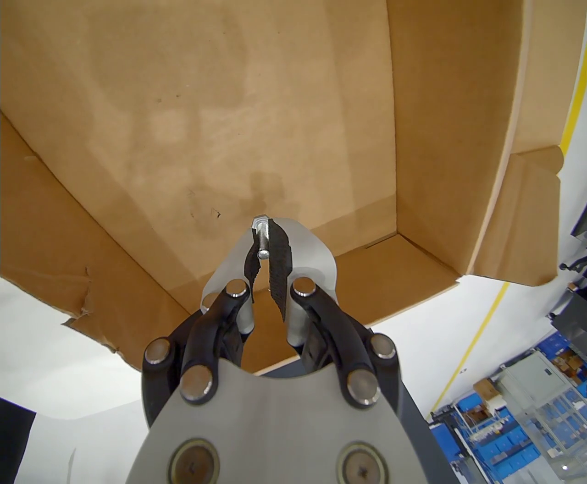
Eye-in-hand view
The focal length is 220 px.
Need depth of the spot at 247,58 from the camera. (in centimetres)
Estimated at 11.0 centimetres.

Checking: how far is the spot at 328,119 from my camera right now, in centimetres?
Roughly 13.5 centimetres from the viewpoint.

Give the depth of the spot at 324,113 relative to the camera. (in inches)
Depth: 5.2 inches.

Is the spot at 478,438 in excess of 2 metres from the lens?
yes

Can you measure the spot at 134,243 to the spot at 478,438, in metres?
That's roughly 7.444 metres.

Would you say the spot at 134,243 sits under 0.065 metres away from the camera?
no

